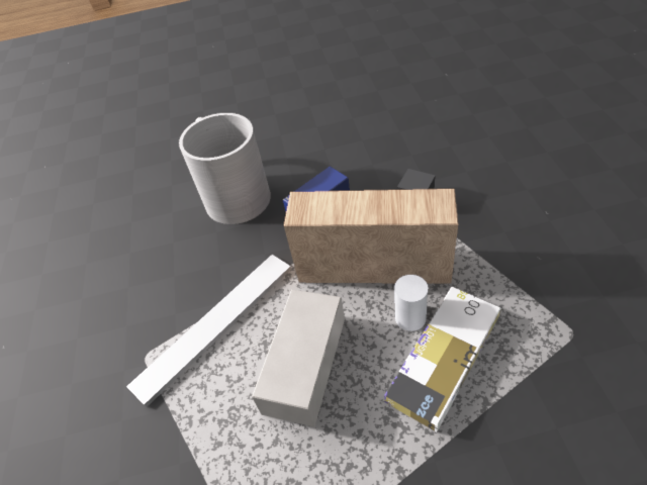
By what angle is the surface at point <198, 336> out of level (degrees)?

0

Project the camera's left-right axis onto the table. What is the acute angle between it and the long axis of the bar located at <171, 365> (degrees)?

49

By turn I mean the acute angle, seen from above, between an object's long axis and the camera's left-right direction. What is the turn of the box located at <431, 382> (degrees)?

55

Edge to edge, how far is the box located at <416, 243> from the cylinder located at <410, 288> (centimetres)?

2.2

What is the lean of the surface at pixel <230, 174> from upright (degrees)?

0

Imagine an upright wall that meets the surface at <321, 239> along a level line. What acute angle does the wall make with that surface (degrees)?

0

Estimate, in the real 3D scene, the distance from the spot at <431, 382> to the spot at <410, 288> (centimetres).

7.1

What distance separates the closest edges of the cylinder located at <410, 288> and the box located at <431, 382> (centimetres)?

0.6

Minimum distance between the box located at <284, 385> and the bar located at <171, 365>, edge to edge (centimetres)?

3.6

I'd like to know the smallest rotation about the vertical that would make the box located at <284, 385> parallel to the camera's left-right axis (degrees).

75

